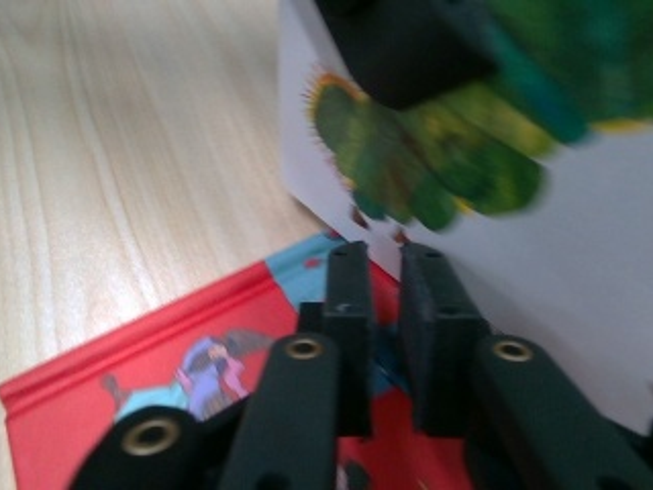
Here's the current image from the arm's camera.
**Question:** the camera and the point at (74, 72) less than 30 cm apart?
**Answer:** yes

**Question:** the camera and the point at (25, 286) less than 30 cm apart?
**Answer:** yes

**Question:** the camera and the point at (31, 344) less than 20 cm apart?
**Answer:** yes

**Question:** the camera and the point at (392, 437) less than 20 cm apart?
**Answer:** yes

